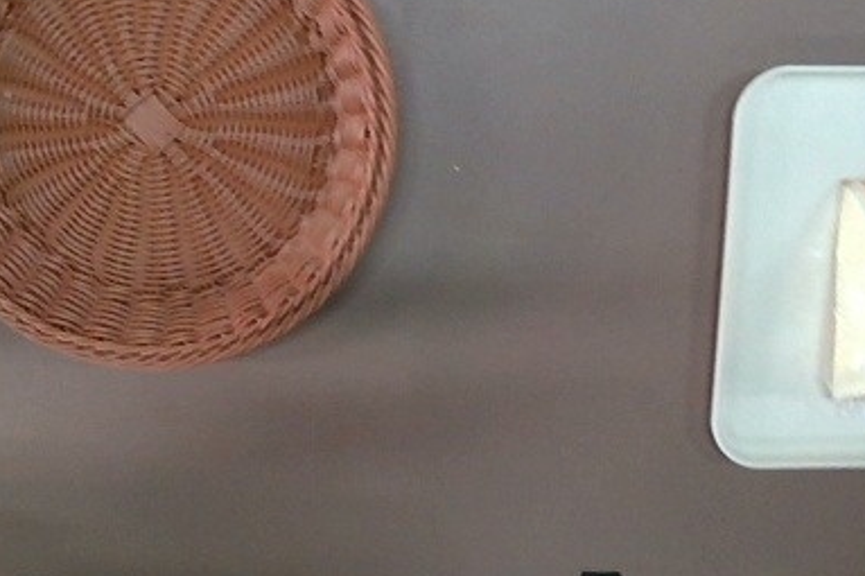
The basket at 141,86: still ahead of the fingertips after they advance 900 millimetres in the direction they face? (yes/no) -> No.
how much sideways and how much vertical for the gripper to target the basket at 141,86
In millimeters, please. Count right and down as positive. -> -134, -100
